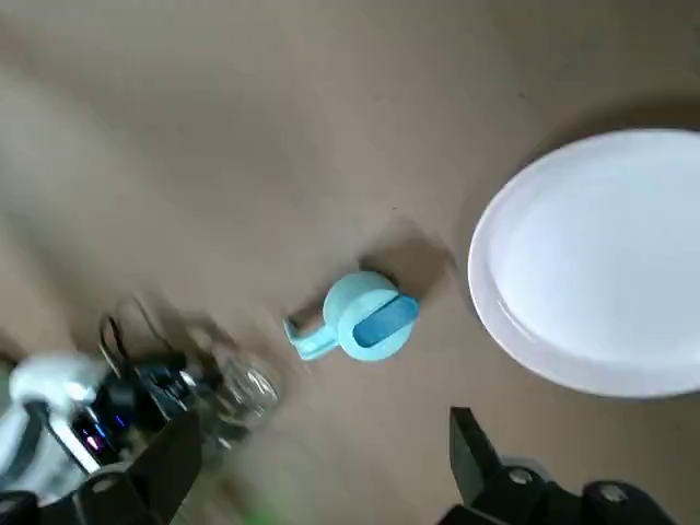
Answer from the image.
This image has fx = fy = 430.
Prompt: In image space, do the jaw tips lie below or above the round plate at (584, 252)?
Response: Below

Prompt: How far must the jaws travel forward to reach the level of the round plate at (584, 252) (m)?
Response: ~0.130 m

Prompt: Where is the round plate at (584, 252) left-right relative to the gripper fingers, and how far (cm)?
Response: Right by 16.2 cm

